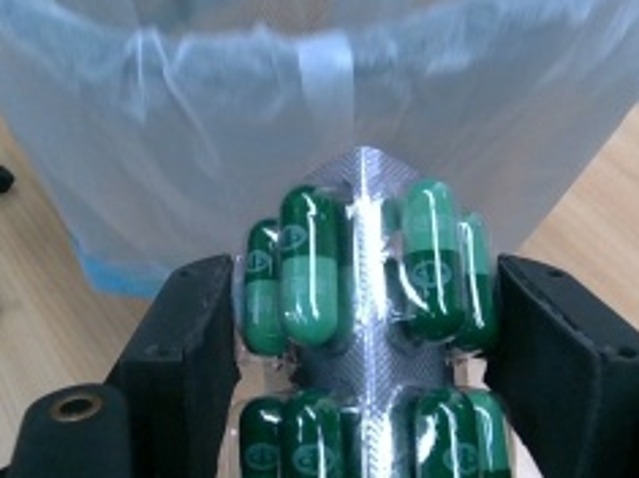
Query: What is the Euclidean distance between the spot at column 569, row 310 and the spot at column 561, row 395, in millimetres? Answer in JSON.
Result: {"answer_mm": 11}
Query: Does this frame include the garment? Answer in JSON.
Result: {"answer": false}
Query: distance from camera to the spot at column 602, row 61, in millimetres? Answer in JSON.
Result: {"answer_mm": 144}
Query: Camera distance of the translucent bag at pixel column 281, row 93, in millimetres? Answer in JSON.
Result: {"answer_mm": 130}
